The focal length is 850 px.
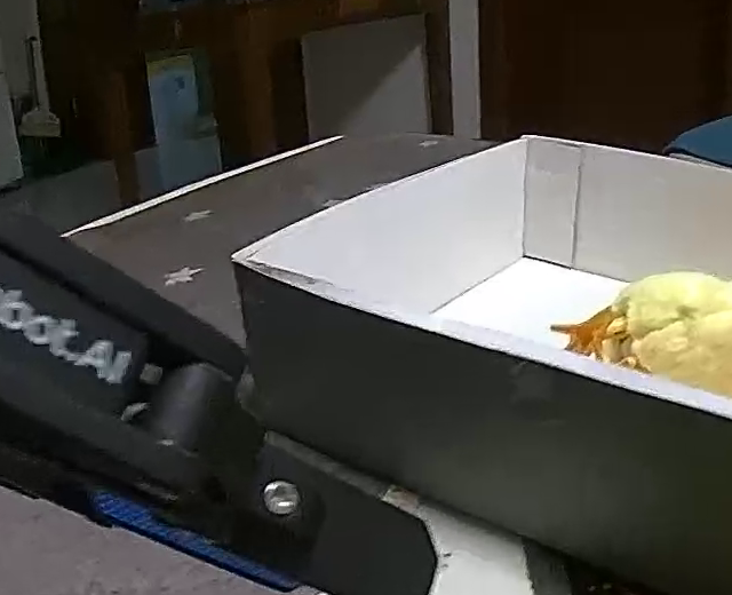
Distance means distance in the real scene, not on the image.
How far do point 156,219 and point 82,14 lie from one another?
4.11 metres

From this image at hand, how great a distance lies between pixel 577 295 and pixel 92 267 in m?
0.33

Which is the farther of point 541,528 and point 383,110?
point 383,110

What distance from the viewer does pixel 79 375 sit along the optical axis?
0.293 feet

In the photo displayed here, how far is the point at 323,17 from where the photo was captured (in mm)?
2195

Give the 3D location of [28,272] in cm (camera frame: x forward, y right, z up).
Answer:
(8.7, -3.7, 0.4)

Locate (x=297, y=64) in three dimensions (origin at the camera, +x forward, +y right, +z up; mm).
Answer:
(3014, -272, 845)

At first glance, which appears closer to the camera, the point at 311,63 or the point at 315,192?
the point at 315,192

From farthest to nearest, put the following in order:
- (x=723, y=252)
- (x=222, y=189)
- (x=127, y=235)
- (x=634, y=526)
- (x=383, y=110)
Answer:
(x=383, y=110) > (x=222, y=189) > (x=127, y=235) > (x=723, y=252) > (x=634, y=526)

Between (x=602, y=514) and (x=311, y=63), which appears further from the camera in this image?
(x=311, y=63)

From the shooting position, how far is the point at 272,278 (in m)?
0.28

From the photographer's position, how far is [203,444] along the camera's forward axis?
3.80 inches

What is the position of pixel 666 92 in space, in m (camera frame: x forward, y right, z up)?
(2.256, 0.810, 0.605)

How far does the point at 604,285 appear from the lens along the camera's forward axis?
0.40 metres

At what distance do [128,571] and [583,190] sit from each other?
26.8 cm

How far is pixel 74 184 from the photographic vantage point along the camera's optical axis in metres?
4.01

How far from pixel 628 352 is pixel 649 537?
0.07 metres

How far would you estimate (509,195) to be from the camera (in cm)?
41.4

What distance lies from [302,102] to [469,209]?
2806 millimetres

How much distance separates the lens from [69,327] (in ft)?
0.29

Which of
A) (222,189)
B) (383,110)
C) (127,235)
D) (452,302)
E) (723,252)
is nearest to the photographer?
(723,252)

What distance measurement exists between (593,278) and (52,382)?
0.35 meters

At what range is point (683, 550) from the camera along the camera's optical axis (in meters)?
0.20
